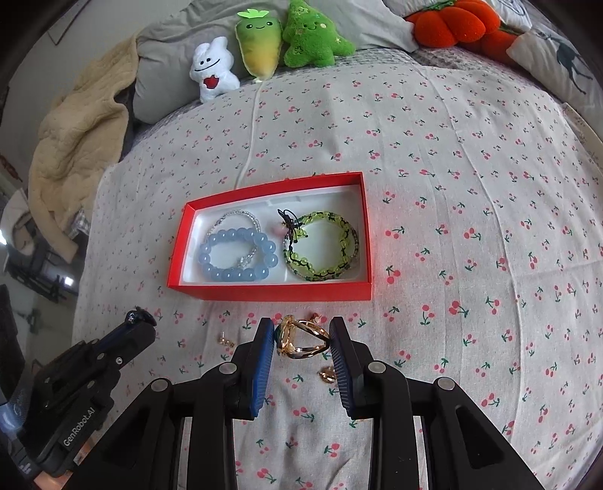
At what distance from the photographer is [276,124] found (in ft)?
0.990

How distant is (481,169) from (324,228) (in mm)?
214

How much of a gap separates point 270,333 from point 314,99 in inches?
13.06

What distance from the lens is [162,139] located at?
371 mm

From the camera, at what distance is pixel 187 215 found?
21.7cm

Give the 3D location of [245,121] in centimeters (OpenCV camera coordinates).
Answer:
(-9.3, -23.4, 32.0)

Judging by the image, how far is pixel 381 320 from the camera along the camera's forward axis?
0.179m

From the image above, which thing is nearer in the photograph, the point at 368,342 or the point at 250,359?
the point at 250,359

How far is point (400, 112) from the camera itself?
25.1cm

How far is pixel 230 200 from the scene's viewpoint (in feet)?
0.698

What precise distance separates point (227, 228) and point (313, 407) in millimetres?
179

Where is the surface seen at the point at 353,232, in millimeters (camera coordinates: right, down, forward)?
(39, -25, 175)

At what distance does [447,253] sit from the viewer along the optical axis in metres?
0.181

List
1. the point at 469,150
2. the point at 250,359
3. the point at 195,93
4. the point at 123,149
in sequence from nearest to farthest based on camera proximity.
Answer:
the point at 250,359, the point at 469,150, the point at 195,93, the point at 123,149

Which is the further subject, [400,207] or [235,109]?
[235,109]

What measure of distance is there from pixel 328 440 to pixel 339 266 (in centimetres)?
14.1

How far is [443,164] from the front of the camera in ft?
0.713
